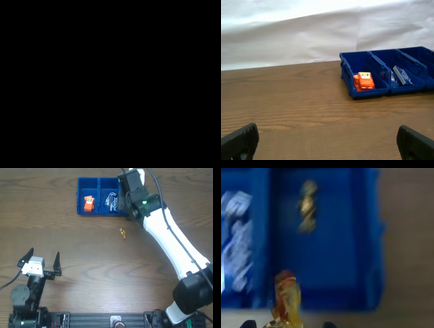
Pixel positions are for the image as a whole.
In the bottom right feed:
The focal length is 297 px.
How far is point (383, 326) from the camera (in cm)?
29.7
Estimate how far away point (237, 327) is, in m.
0.301
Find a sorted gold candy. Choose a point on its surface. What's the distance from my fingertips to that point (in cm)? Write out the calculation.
Where the fingertips would meet: at (295, 322), depth ≈ 9.9 cm
Sorted gold candy: at (307, 204), depth ≈ 32.6 cm
Forward = object depth - fingertip depth = 32.6 - 9.9 = 22.7 cm
Right of the fingertips ≈ 1.4 cm
Down from the fingertips ≈ -6.0 cm
Total distance = √(forward² + right² + down²) = √(22.7² + 1.4² + (-6.0)²) = 23.5 cm
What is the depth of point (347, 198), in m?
0.329
